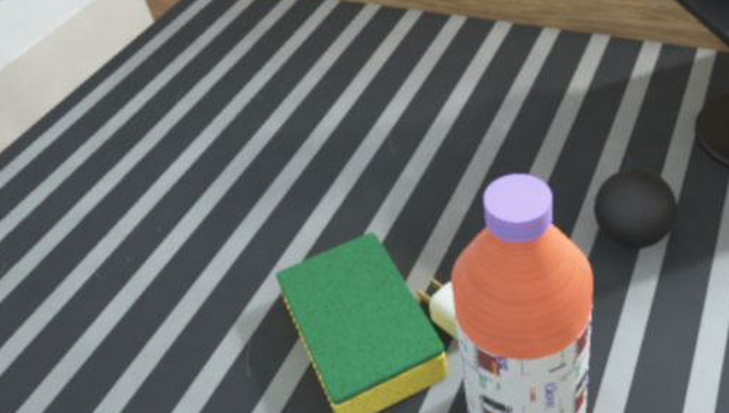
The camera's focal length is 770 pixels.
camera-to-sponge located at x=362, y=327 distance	19.3 inches
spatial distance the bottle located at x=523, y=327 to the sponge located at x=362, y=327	6.3 inches
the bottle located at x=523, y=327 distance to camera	13.8 inches
